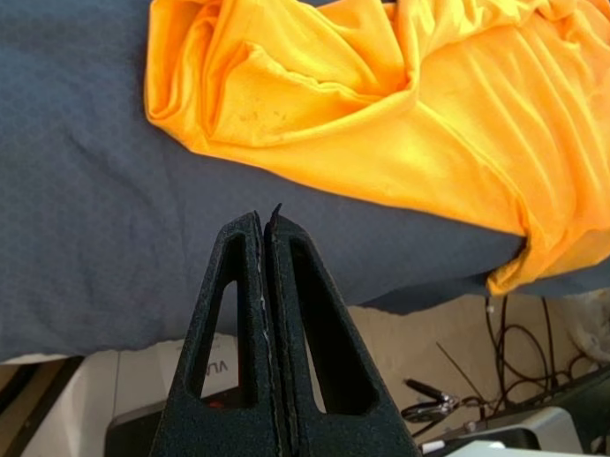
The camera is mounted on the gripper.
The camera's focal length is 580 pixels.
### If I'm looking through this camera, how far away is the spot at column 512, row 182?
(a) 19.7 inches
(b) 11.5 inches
a

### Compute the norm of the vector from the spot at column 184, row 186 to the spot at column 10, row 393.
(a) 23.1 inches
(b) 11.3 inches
a

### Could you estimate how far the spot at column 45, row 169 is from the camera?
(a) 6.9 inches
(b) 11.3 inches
b

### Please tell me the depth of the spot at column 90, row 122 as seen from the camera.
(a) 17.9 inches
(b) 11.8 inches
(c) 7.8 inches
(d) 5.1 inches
b

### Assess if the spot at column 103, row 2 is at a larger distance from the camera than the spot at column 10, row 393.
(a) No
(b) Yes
a

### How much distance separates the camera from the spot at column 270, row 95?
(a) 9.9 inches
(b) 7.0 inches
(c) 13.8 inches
c

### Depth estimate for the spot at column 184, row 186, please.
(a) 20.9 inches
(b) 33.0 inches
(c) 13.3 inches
c

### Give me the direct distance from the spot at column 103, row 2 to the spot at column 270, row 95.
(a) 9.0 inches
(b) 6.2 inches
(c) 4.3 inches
c

